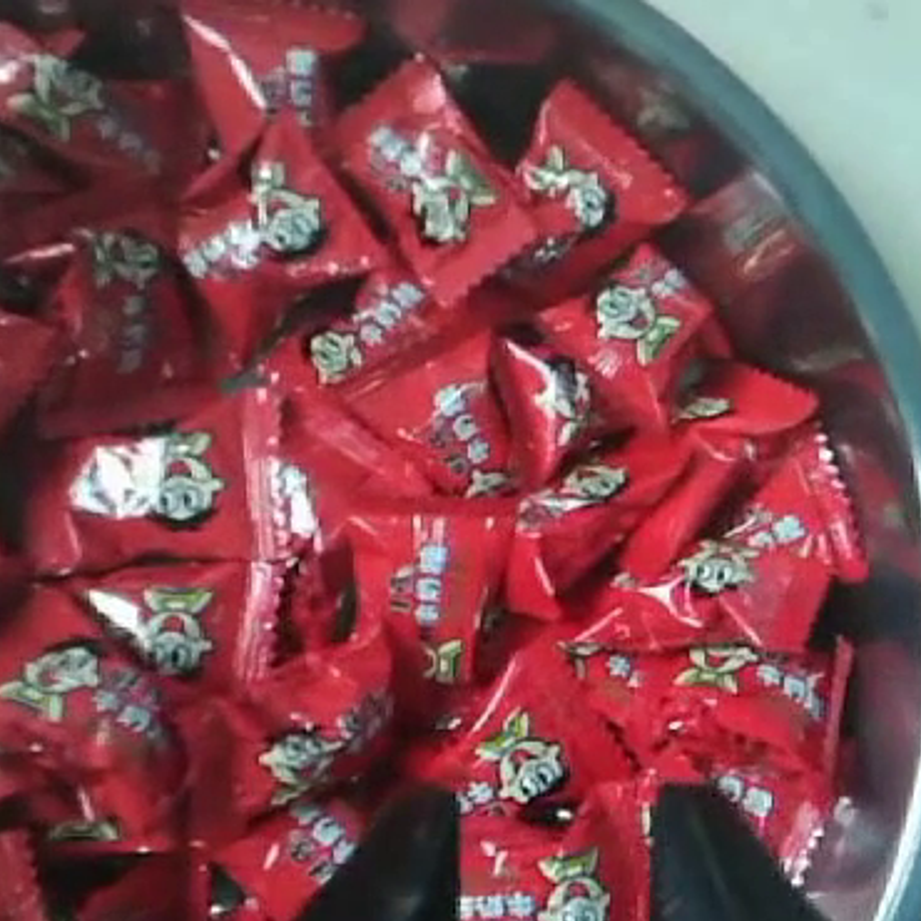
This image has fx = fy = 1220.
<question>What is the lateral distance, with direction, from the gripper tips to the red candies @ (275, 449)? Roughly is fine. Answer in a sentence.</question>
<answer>To be in line with the red candies @ (275, 449), the fingertips should slide 5 centimeters to the left.</answer>
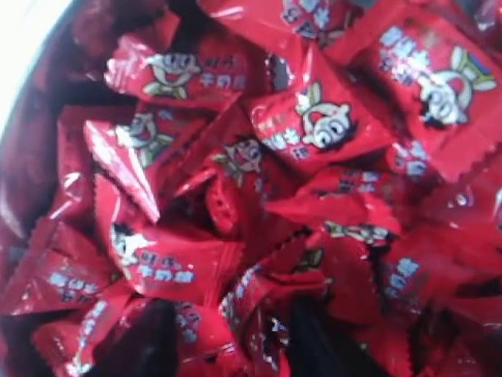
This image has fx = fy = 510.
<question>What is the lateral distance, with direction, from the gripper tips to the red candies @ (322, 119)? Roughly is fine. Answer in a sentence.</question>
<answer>To be in line with the red candies @ (322, 119), the fingertips should slide 2 centimeters to the right.</answer>
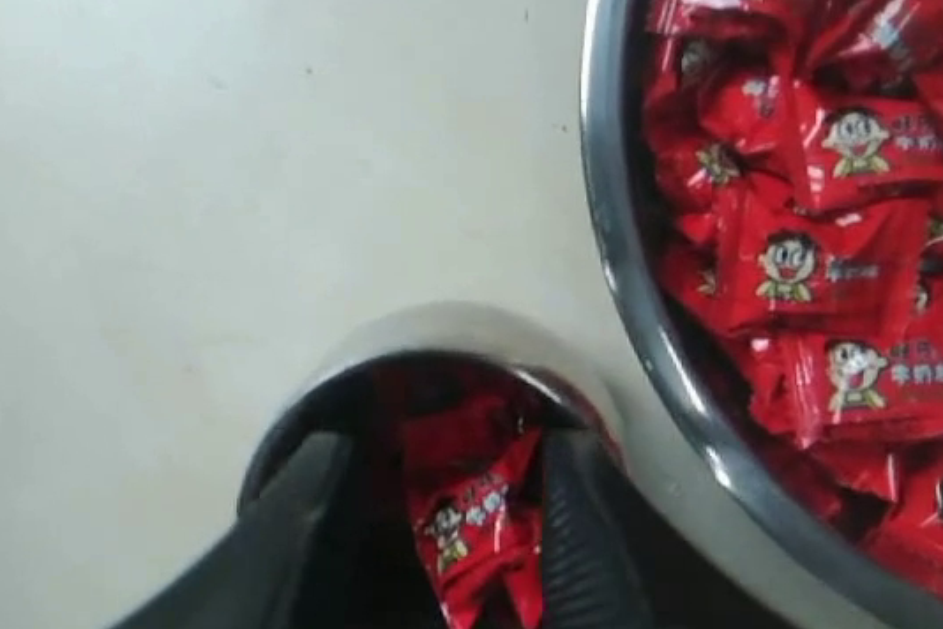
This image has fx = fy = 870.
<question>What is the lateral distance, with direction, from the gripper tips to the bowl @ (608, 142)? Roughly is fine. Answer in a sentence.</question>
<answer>To be in line with the bowl @ (608, 142), the fingertips should slide 3 centimeters to the right.</answer>
